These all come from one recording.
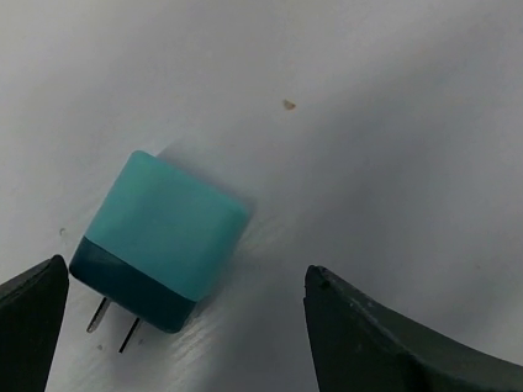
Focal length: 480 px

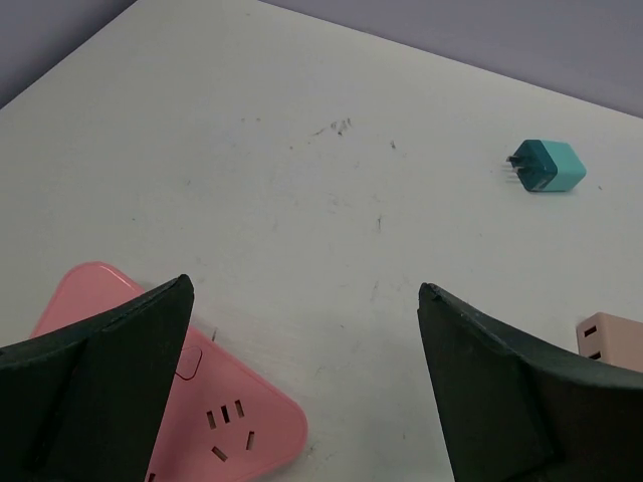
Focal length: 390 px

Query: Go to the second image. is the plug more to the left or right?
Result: Right.
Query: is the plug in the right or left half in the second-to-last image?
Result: Left.
